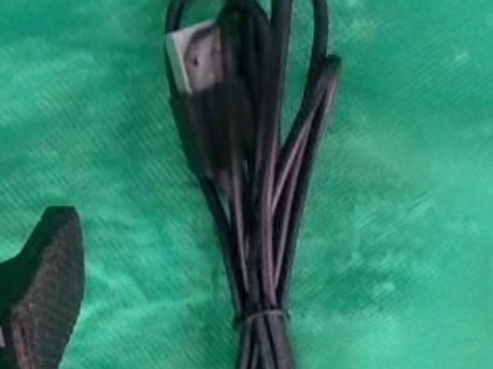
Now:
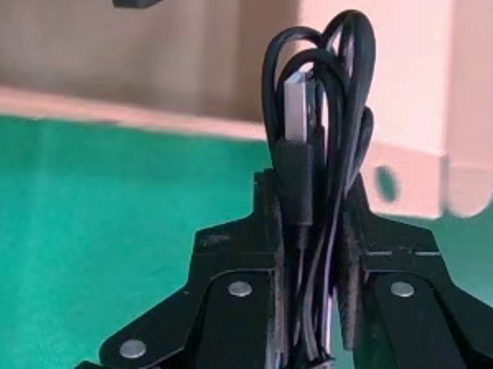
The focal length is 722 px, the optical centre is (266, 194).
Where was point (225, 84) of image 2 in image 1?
out of view
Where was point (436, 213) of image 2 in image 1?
out of view
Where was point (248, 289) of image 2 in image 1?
on the gripper
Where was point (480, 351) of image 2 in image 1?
on the gripper
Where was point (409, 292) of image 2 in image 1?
on the gripper
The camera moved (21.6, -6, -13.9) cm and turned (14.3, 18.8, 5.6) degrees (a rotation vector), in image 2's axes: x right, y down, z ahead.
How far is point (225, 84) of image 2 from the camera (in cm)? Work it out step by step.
Same point in image 1: out of view, so can't triangulate
Depth ≈ 41.5 cm
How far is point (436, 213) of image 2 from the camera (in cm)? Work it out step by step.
Same point in image 1: out of view, so can't triangulate
Depth ≈ 49.3 cm
